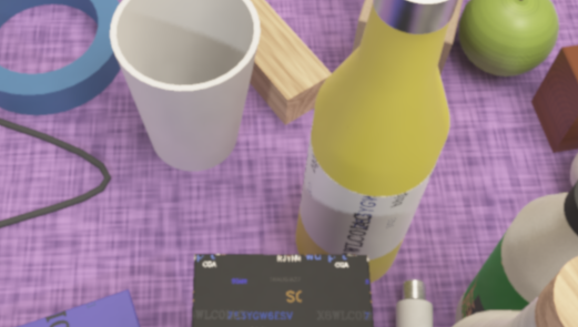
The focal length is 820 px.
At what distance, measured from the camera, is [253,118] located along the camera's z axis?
52.3cm

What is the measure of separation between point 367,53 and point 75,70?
0.822ft

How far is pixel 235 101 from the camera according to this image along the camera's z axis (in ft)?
1.448

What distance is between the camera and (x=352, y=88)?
0.334 metres

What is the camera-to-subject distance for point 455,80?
0.546 metres

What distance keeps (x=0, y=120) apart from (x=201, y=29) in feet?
0.474

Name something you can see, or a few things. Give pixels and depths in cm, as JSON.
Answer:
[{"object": "cup", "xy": [188, 50], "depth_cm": 48.7}, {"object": "plug", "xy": [414, 323], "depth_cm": 44.4}]

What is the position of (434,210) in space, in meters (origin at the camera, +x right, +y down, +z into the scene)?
(0.087, 0.028, 0.498)

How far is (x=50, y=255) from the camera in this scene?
1.542ft

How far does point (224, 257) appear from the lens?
0.348 metres

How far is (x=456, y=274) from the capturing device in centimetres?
47.9

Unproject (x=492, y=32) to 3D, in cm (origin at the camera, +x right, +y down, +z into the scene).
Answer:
(12.5, -8.1, 50.8)

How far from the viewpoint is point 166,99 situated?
0.414m
